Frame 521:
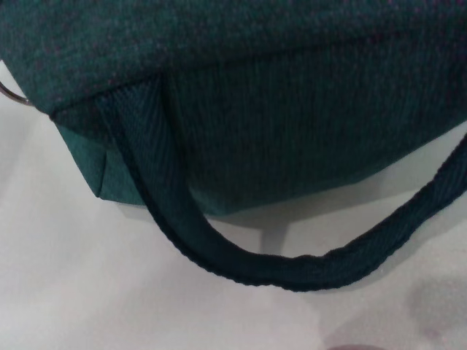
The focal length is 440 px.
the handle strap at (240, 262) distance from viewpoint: 18.6 cm
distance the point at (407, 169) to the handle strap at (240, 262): 13.5 cm
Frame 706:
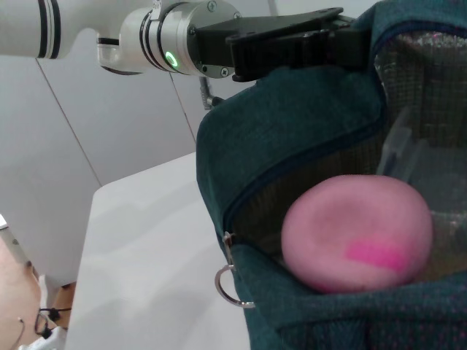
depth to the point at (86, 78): 142.9 cm
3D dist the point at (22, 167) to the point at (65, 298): 55.7 cm
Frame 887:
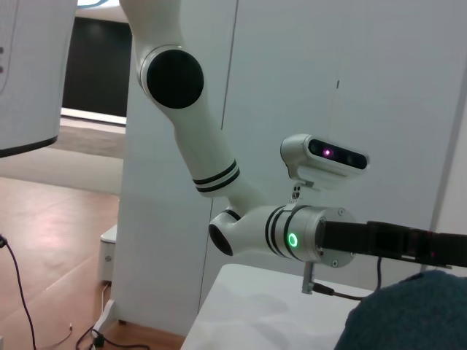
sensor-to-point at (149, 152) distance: 166.1 cm
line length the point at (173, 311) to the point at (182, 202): 45.6 cm
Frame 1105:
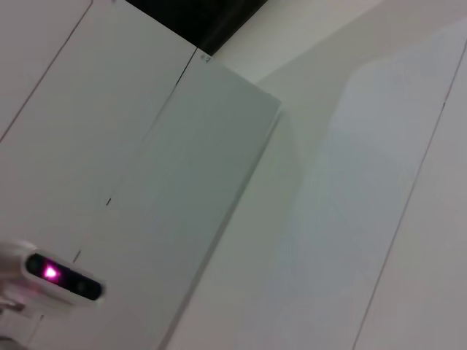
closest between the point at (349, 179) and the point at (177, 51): the point at (349, 179)
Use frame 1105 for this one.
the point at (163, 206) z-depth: 138.6 cm
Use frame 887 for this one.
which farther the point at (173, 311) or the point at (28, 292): the point at (28, 292)
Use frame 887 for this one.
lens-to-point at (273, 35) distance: 146.9 cm
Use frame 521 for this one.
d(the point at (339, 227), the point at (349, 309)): 4.7 cm
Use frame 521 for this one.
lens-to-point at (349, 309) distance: 23.2 cm
